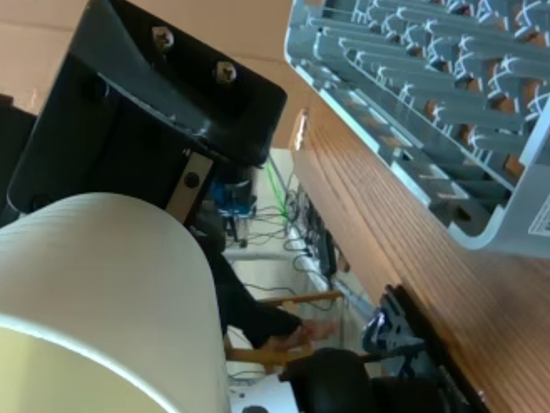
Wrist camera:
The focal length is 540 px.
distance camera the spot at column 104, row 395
12.4 cm.

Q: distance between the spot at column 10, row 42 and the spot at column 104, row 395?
91.7 cm.

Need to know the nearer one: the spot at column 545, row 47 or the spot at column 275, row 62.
The spot at column 545, row 47.

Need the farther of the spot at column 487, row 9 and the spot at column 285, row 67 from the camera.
The spot at column 285, row 67.

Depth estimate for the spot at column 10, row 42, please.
88.4 cm.

